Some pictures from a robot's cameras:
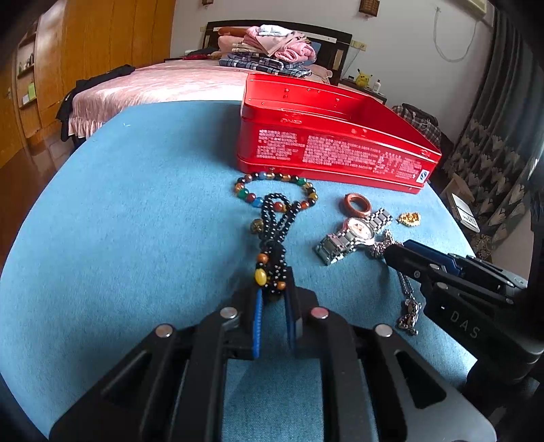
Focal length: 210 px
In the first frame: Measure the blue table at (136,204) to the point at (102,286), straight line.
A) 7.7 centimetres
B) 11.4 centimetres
A)

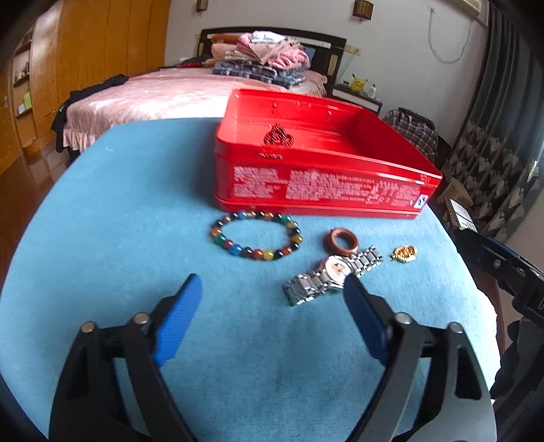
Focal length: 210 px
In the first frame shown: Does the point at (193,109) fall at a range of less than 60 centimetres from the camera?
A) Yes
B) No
A)

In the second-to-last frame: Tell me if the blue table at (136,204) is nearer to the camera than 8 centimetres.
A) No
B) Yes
A)

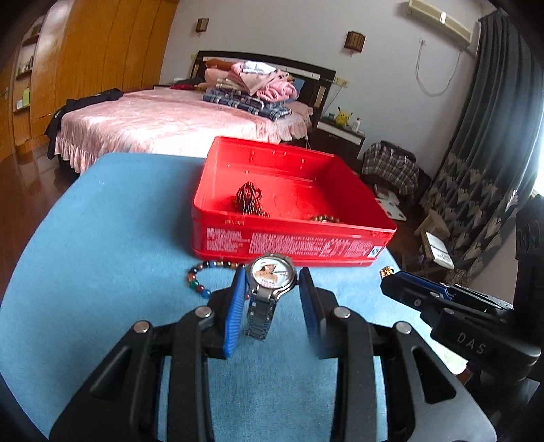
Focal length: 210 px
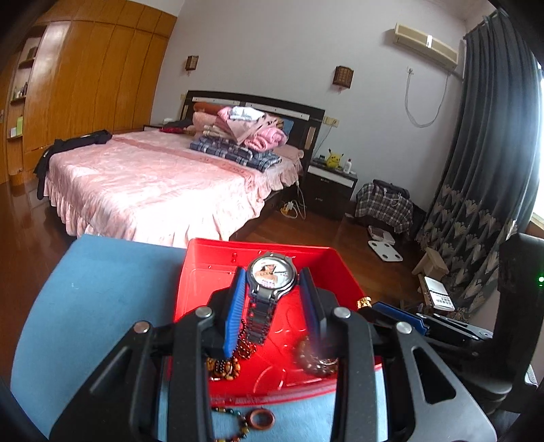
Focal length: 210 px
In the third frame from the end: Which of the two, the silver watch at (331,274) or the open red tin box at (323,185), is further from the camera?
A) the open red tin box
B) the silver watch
A)

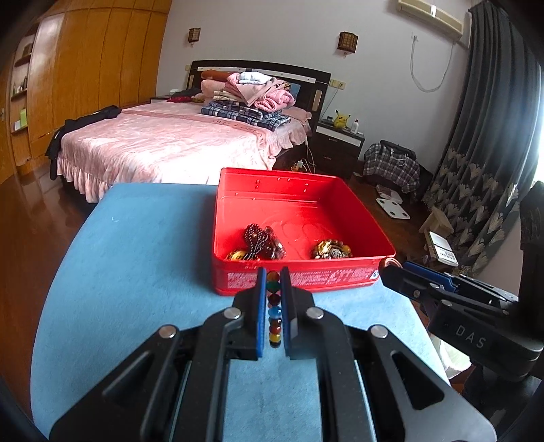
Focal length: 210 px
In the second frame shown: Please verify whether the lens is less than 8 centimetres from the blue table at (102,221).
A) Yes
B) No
B)

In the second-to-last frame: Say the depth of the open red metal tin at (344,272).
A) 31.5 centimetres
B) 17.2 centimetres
A)

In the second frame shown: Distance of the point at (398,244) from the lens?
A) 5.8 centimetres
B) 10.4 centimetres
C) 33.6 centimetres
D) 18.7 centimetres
D)

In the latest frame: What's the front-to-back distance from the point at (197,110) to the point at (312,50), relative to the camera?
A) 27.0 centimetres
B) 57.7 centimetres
A)

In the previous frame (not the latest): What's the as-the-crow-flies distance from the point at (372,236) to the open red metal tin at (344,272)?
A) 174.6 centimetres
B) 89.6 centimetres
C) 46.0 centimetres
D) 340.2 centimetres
A)

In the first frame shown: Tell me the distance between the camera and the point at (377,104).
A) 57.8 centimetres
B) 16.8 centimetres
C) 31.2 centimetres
C)

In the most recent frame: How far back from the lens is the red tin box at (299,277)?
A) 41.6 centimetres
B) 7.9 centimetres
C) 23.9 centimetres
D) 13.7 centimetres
C)

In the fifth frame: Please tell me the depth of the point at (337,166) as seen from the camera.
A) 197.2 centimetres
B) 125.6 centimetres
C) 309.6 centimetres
A)

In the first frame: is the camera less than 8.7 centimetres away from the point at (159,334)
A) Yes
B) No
A)

